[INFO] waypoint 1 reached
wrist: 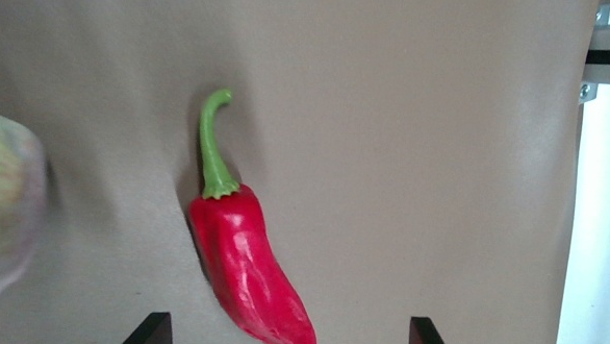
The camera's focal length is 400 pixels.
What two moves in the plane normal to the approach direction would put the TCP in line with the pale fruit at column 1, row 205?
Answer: left 7.6 centimetres; up 6.2 centimetres
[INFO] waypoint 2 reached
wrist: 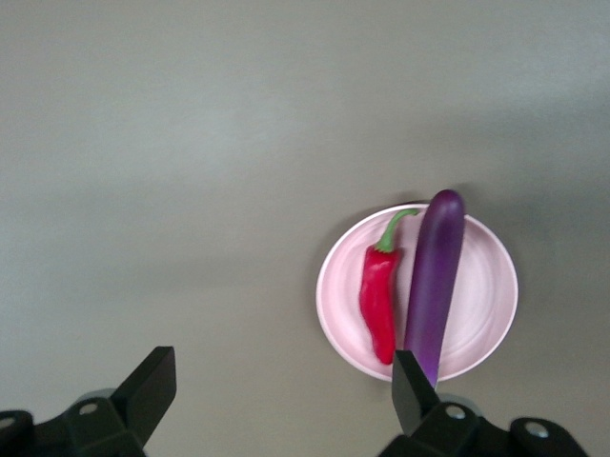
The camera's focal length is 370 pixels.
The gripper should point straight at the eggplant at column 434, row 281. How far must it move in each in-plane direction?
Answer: right 12.5 centimetres; up 0.3 centimetres
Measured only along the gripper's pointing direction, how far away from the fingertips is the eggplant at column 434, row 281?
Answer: 17.3 centimetres
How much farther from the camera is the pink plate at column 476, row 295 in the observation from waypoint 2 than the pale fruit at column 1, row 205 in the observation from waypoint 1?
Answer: 27.2 centimetres
